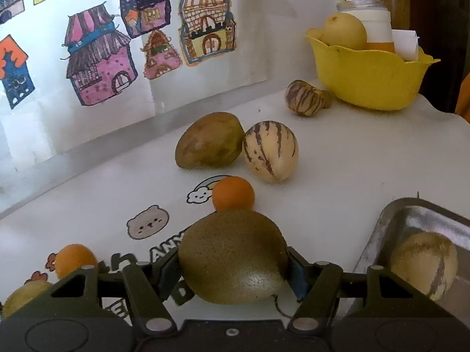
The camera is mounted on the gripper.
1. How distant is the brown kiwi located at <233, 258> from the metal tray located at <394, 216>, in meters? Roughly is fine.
0.14 meters
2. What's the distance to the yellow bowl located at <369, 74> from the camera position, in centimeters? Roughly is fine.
26 centimeters
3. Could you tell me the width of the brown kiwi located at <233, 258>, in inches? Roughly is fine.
2 inches
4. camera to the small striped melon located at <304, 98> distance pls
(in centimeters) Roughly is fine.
29 centimeters
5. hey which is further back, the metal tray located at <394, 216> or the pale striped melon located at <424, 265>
The metal tray
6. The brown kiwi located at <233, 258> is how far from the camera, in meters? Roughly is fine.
0.11 meters
